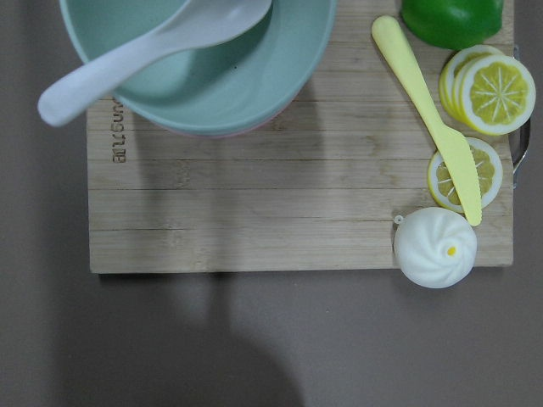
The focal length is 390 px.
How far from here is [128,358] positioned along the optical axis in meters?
0.314

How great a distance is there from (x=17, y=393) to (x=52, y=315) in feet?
0.227

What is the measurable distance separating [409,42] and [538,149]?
141 mm

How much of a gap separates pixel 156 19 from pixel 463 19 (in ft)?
0.663

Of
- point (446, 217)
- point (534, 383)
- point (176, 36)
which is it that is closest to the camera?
point (176, 36)

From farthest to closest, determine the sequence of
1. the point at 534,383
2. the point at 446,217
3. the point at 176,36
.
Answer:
the point at 534,383 → the point at 446,217 → the point at 176,36

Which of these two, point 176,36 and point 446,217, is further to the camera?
point 446,217

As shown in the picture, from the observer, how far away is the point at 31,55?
0.302 m

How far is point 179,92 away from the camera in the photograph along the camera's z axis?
0.784ft

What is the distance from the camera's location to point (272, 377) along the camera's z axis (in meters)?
0.320

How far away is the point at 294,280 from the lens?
1.042 ft

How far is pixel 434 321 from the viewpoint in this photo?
32.4 cm

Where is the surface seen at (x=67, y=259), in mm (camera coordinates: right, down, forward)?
(-161, 46, 309)

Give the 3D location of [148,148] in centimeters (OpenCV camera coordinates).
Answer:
(-9.3, -4.0, 29.7)

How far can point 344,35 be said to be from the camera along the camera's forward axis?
0.300 meters

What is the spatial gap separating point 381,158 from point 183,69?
160 mm

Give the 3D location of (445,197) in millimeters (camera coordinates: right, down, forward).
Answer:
(134, -4, 303)

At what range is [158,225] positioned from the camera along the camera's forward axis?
0.982 ft

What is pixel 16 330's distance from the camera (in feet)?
1.015

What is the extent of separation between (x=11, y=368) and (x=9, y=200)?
0.134m

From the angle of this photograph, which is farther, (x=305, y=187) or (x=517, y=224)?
(x=517, y=224)

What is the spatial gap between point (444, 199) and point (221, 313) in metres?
0.197
